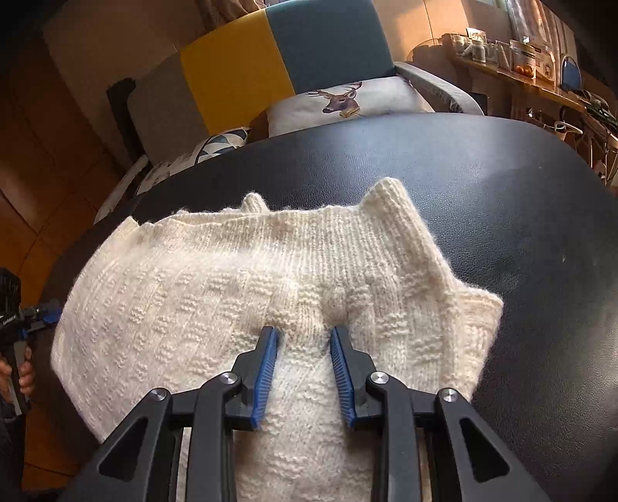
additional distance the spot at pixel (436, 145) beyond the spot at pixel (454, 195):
49 mm
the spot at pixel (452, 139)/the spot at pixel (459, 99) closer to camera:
the spot at pixel (452, 139)
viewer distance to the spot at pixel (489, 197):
163 mm
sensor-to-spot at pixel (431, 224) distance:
166 mm
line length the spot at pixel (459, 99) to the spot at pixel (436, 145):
290 mm
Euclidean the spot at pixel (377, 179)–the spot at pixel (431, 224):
77 mm
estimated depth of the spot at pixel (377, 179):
214 mm
